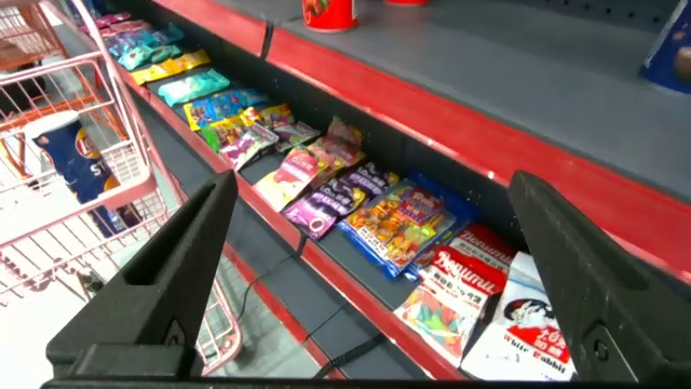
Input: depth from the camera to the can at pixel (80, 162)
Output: around 0.521 m
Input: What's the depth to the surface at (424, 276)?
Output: around 0.645 m
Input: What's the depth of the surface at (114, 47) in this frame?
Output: around 1.386 m
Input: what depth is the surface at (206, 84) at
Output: around 1.158 m
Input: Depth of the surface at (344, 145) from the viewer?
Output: around 0.921 m
